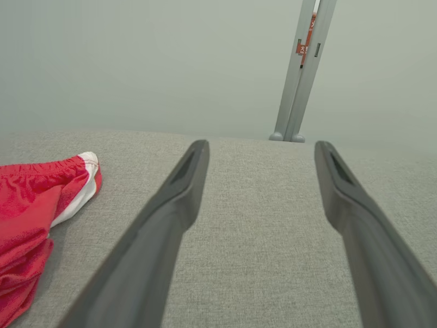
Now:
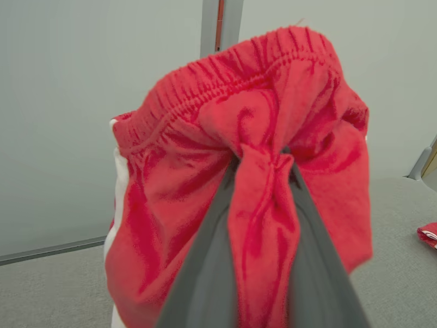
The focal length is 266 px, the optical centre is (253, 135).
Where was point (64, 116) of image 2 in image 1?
[181, 43]
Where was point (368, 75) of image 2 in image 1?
out of view
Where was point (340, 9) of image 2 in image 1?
out of view
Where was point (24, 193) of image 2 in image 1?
[132, 112]
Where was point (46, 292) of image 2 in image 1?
[155, 139]
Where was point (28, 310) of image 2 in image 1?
[139, 145]
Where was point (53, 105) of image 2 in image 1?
[175, 30]
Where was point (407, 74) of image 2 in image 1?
out of view
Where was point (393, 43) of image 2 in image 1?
out of view
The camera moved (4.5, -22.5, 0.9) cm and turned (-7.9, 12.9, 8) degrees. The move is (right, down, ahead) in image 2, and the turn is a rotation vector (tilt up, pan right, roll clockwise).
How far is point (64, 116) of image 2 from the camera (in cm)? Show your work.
In image 1: (181, 43)
Lens distortion: small
Without the rotation = (181, 43) rotated by (7.9, -12.9, -8) degrees = (87, 5)
Parallax in y = 5 − 116 = -111 px
Pixels from centre = 5 − 135 = -130 px
Depth = (focal length × move down − pixels from centre × move ahead) / parallax = (266 × (-22.5) − (-130) × 0.9) / (-111) = (-5985 − (-117)) / (-111) = -5868 / (-111) = 52.9 cm
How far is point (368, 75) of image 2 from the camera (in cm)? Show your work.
In image 1: out of view, so can't triangulate
Estimated depth ≈ 78.4 cm
